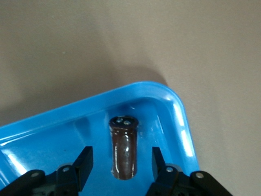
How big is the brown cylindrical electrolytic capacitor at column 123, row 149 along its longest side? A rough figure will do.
0.07 m
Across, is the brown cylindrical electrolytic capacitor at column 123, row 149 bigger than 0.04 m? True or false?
false
